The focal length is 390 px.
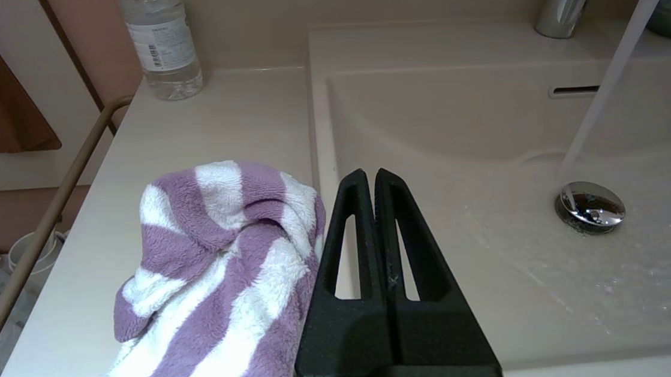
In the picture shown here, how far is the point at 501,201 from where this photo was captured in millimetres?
427

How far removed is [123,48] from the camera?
0.50m

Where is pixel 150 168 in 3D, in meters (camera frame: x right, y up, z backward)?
(-0.190, 0.021, -0.398)

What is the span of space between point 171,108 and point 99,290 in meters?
0.25

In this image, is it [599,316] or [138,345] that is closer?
[138,345]

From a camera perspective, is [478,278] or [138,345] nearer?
[138,345]

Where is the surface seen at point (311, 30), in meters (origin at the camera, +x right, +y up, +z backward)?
(-0.030, 0.200, -0.498)

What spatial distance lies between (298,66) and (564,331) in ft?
1.42

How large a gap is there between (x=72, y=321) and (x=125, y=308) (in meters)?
0.10

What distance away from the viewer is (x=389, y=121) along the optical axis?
46.8cm

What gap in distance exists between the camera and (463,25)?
19.43 inches

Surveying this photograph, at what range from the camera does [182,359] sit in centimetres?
20.3

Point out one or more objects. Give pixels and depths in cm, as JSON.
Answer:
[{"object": "chrome round drain plug", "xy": [589, 204], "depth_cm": 41.1}, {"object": "smooth beige counter", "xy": [228, 117], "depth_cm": 45.8}, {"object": "wide rectangular beige sink basin", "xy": [492, 244], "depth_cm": 38.7}, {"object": "small purple-and-white striped terry towel", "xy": [216, 280], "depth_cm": 23.4}]

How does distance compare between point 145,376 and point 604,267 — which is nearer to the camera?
point 145,376

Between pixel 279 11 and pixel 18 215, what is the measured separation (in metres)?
0.58

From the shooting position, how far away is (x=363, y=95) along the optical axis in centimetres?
45.4

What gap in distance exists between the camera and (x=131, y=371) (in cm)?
20.3

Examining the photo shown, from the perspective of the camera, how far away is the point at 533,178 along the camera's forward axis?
0.45 meters
